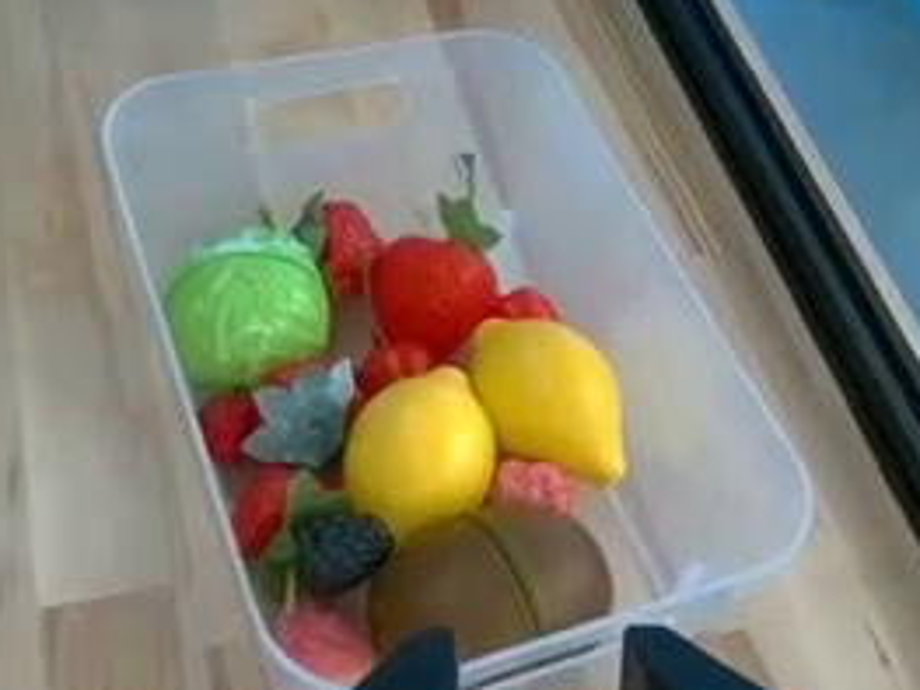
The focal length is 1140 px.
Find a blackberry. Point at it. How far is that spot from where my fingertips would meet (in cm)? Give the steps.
Where the fingertips would meet: pixel (555, 677), depth ≈ 10.9 cm
Blackberry: pixel (344, 541), depth ≈ 31.0 cm
Forward = object depth - fingertip depth = 31.0 - 10.9 = 20.1 cm
Right of the fingertips ≈ -3.8 cm
Down from the fingertips ≈ -0.3 cm
Straight-line distance = √(forward² + right² + down²) = √(20.1² + (-3.8)² + (-0.3)²) = 20.5 cm
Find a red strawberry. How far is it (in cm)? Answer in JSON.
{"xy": [229, 411], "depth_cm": 33.9}
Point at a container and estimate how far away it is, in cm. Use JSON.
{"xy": [351, 124], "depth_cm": 40.0}
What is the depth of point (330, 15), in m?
0.466
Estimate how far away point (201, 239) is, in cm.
39.2
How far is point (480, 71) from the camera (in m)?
0.388
